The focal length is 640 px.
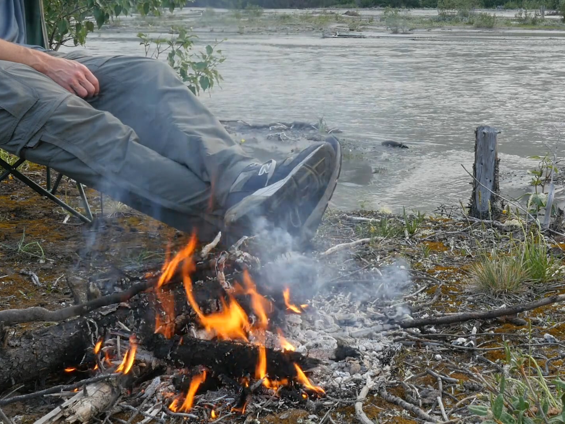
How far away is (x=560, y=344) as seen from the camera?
2.09 m

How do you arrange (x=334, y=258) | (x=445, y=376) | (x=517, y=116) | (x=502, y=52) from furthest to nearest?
(x=502, y=52) → (x=517, y=116) → (x=334, y=258) → (x=445, y=376)

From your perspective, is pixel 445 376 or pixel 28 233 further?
pixel 28 233

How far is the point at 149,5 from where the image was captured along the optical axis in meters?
4.79

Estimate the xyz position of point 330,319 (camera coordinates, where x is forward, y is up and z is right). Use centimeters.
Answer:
(228, -38, 17)

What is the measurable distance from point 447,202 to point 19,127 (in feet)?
9.32

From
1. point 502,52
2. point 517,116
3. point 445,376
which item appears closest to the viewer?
point 445,376

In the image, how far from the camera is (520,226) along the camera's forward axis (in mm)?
2971

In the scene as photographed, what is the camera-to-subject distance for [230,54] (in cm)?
1413

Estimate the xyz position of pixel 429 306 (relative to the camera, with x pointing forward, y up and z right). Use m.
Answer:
(2.43, -0.36, 0.56)

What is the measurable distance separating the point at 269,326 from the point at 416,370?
0.51 m

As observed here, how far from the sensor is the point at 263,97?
837cm

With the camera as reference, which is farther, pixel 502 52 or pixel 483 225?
pixel 502 52

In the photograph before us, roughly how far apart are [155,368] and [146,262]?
1.04 metres

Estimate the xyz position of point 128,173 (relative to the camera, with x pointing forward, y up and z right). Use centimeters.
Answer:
(245, 15, -58)

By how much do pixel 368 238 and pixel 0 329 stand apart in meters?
1.77

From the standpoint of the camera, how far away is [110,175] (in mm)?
2459

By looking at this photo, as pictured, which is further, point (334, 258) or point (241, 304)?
point (334, 258)

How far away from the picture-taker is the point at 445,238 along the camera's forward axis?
322 cm

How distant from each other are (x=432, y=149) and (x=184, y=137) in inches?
148

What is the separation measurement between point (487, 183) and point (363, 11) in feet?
118

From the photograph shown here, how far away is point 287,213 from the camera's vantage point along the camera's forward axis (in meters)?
2.29

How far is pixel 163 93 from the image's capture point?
2832 millimetres
